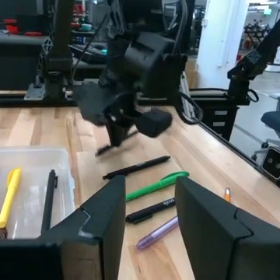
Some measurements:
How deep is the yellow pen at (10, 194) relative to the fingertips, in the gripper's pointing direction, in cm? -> 19.1
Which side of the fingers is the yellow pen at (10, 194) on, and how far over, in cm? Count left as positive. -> +16.7
